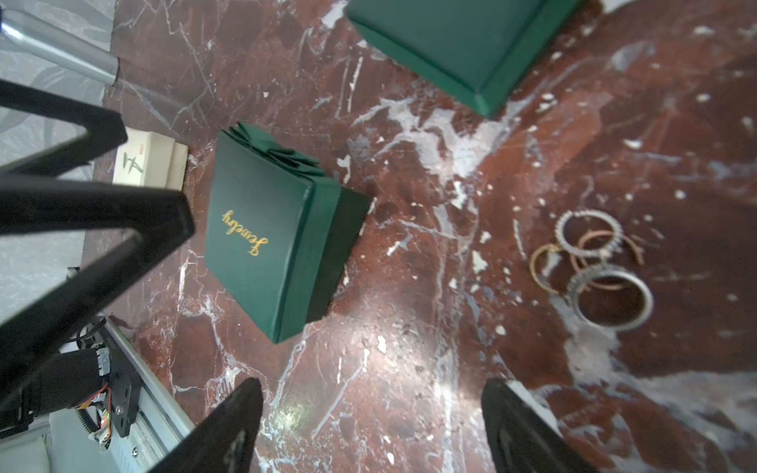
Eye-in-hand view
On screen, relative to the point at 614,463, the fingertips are higher.
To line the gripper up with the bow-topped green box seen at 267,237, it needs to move 0.05 m to the left.
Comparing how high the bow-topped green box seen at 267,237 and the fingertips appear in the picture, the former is higher.
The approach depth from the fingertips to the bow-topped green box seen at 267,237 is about 0.06 m.
